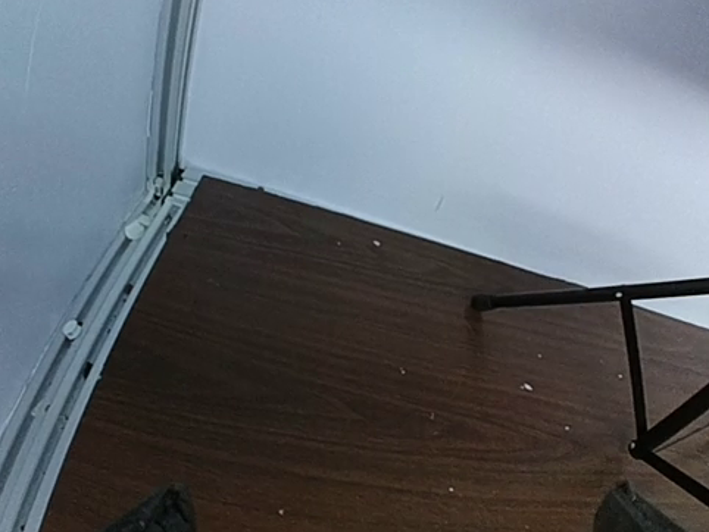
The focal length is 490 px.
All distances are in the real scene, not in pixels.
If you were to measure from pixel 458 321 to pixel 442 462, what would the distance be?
15.6 cm

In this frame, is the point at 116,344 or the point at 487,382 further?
the point at 487,382

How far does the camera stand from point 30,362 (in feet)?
1.035

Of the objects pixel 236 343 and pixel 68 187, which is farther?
pixel 236 343

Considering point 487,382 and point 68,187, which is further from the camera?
point 487,382

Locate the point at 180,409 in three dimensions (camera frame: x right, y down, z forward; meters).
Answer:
(-0.126, 0.102, 0.331)

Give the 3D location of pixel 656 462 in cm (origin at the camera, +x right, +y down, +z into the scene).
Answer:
(25.5, 16.8, 34.3)

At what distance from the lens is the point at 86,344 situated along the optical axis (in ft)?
1.141

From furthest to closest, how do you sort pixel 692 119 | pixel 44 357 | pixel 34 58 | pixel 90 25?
pixel 692 119, pixel 44 357, pixel 90 25, pixel 34 58

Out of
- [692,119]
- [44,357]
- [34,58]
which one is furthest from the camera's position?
[692,119]

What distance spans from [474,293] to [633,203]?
22.0 cm

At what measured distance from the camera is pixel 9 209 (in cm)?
25.7

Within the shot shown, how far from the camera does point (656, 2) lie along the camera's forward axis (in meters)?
0.360

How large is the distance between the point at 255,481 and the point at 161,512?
249 mm

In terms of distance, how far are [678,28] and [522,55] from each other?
0.166 m

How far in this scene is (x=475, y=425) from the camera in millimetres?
393

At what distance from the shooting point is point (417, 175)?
52.0cm

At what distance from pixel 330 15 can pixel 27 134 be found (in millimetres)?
284

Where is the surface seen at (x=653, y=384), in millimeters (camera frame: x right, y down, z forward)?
(347, 139, 492)

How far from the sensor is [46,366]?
0.322 m

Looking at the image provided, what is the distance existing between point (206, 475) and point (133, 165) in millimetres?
303

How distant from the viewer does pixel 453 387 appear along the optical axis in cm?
41.6

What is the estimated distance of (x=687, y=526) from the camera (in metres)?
0.359
